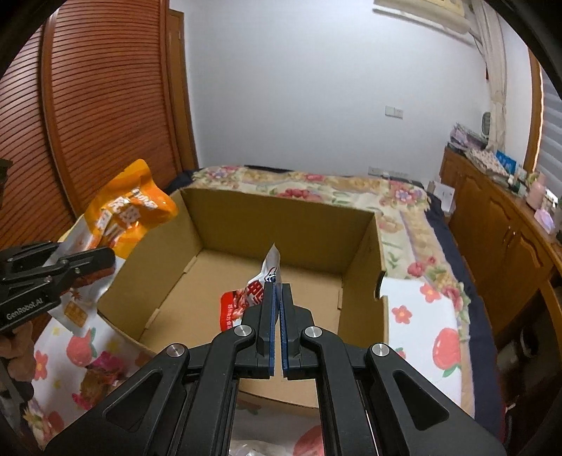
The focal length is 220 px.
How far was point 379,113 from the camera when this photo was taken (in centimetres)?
153.4

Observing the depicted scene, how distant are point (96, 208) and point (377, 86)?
2029 millimetres

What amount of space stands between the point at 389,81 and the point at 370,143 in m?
0.632

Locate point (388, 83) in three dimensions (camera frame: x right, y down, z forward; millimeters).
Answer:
(967, -1278, 1334)

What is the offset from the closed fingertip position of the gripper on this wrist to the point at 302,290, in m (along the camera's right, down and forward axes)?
(0.040, 0.052, 0.189)

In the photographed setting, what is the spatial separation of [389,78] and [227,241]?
1934 mm

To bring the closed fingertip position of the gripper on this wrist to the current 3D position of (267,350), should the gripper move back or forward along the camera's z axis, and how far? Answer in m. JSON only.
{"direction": "back", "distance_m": 0.054}

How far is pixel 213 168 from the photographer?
1326 millimetres

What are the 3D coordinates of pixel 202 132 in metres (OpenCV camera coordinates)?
(-0.780, -1.076, 2.048)

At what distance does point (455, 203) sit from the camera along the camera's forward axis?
4.454 feet

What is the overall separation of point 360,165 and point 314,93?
0.802m

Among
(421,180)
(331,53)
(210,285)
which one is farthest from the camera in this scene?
(421,180)

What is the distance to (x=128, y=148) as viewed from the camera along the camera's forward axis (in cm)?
77.1

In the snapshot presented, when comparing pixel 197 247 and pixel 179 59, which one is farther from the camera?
pixel 179 59

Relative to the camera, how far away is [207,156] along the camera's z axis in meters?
2.224

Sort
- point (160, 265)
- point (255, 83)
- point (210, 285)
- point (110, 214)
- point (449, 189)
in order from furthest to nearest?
point (255, 83), point (449, 189), point (210, 285), point (160, 265), point (110, 214)

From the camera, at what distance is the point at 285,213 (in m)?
0.303

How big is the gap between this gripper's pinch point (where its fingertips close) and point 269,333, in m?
0.047

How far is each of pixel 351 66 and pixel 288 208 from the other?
182.7cm

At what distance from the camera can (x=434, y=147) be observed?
1530 mm

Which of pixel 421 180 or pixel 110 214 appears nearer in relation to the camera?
pixel 110 214

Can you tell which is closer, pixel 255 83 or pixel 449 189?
pixel 449 189

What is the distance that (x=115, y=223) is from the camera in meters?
0.150

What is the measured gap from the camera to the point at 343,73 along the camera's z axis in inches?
55.06

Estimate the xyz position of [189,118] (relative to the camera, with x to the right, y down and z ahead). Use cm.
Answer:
(-88.7, -117.6, 188.7)

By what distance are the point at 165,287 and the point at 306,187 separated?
0.998 metres

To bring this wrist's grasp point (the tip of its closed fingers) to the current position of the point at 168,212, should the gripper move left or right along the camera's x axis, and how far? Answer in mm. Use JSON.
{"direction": "left", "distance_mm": 101}
